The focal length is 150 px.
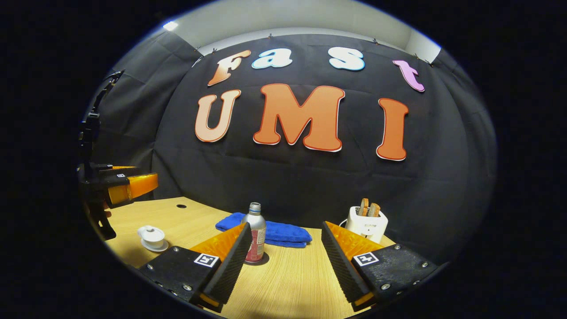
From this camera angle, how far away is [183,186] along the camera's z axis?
2.595 feet

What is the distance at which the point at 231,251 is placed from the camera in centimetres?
8.6

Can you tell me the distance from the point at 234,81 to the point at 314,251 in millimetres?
1097

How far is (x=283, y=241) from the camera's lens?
0.49 m

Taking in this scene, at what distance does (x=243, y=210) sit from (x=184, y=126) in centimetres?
76.0

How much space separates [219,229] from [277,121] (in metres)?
0.62

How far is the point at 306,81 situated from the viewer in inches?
25.19

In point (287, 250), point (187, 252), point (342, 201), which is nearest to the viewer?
point (187, 252)

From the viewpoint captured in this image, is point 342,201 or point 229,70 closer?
point 342,201

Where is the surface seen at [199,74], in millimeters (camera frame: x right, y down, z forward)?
(-756, -880, 849)

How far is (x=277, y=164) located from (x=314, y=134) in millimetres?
226

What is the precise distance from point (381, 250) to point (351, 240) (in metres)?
0.04

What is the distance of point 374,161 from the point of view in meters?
0.55

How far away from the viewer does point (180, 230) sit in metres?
0.40

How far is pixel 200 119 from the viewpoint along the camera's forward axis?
2.500 ft

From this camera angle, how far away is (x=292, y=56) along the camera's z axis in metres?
0.68

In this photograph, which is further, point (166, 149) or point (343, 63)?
point (166, 149)

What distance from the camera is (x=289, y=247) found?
1.513ft

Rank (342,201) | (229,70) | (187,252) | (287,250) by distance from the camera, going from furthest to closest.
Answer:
(229,70) → (342,201) → (287,250) → (187,252)

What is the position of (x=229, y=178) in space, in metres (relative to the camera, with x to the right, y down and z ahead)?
(-0.296, 0.090, 0.716)

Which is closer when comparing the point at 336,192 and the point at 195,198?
the point at 336,192

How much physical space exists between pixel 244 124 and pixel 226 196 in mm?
448

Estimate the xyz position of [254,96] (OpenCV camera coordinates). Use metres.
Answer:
(-0.167, -0.414, 0.697)
